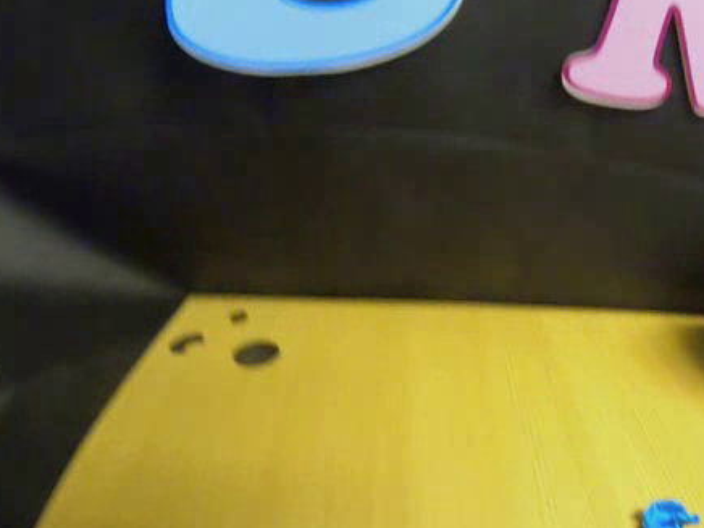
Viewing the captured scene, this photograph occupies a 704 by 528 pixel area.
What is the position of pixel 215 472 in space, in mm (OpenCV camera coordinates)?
(-131, 193, 410)

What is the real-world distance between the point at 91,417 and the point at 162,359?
13.2cm

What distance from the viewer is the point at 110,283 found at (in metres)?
0.664

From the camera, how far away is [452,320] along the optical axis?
63.9cm

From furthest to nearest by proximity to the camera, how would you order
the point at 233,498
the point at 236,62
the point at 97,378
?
the point at 97,378 > the point at 236,62 > the point at 233,498

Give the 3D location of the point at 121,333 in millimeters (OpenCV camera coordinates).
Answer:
(-340, 92, 693)

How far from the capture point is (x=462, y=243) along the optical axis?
24.07 inches

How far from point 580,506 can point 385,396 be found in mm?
228

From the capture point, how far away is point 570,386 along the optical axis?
49.3 centimetres

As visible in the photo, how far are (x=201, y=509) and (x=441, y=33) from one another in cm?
52.9

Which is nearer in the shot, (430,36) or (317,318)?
(430,36)

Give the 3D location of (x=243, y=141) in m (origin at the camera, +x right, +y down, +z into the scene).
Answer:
(-0.128, -0.155, 0.559)

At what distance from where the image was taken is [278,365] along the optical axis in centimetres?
56.4

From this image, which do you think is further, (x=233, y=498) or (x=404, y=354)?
(x=404, y=354)

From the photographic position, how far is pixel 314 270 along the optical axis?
0.657m

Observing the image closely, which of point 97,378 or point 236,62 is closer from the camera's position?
point 236,62

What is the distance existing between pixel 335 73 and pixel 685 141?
1.301 feet

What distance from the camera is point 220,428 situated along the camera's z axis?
0.465m

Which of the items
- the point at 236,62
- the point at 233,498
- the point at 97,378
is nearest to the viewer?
the point at 233,498

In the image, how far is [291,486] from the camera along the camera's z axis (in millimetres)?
390

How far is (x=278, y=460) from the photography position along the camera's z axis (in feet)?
1.379

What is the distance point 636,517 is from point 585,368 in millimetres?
233

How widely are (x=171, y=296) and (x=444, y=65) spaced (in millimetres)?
476
